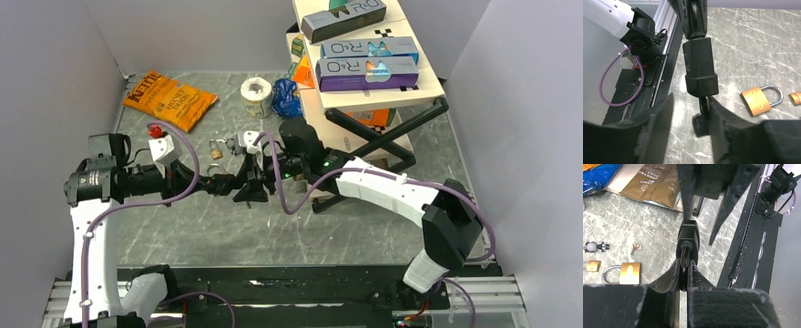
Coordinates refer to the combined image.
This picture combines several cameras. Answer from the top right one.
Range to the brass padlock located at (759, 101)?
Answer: Looks like 33.5 centimeters.
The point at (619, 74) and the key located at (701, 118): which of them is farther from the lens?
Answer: Farther: the point at (619, 74)
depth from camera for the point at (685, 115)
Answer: Somewhere near 35.5 centimeters.
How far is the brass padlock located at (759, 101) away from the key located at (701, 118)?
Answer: It comes to 25.7 centimeters.
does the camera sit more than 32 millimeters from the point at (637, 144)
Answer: Yes.
